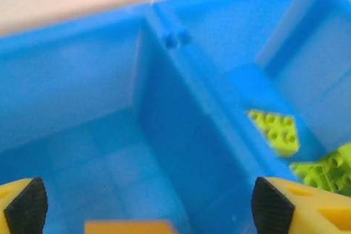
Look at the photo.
Estimate the straight-line distance from the gripper tips to the divider at (166, 86). (in meters)
0.101 m, roughly.
